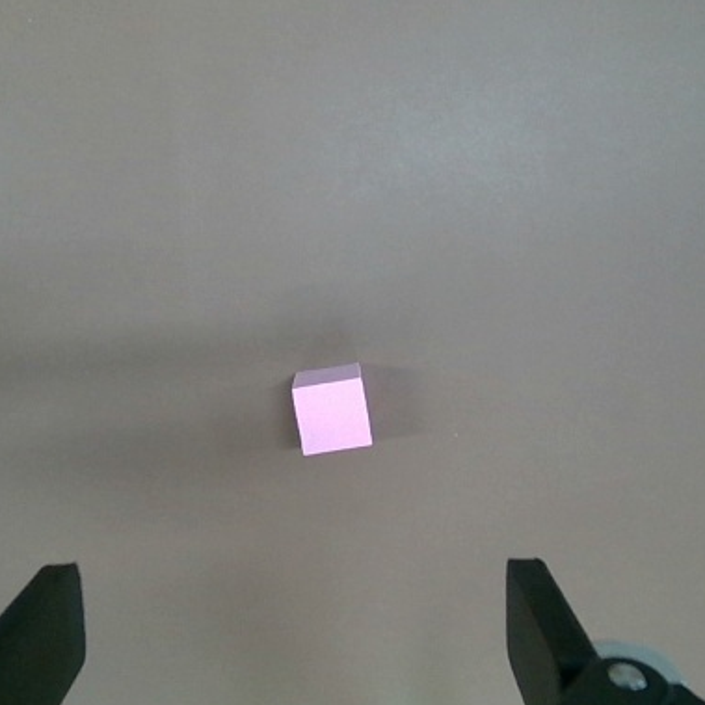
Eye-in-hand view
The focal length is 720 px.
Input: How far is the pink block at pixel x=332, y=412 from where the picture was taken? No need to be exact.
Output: Approx. 61 centimetres.
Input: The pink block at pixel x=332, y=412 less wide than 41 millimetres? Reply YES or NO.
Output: NO.
